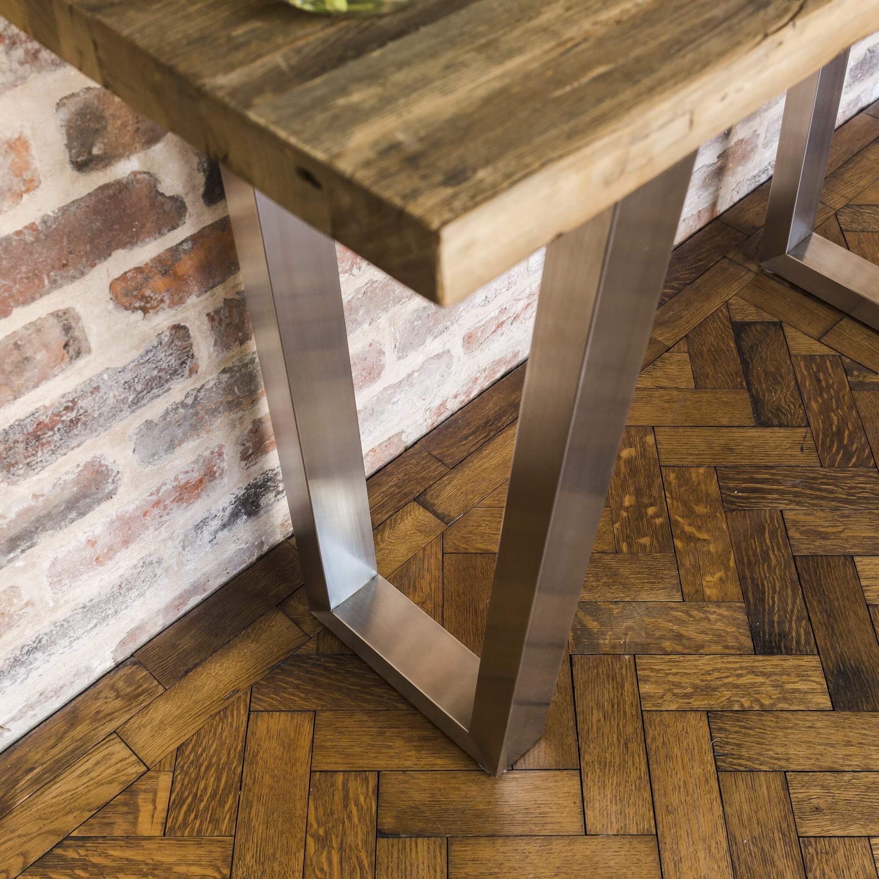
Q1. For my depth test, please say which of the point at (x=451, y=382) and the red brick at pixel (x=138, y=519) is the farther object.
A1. the point at (x=451, y=382)

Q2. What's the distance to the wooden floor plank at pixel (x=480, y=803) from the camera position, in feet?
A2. 4.4 feet

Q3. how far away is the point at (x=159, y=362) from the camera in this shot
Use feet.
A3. 4.0 feet

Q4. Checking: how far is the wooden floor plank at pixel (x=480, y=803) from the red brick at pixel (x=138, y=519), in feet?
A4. 1.4 feet

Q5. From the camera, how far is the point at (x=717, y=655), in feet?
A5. 4.7 feet

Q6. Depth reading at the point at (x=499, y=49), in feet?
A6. 2.9 feet

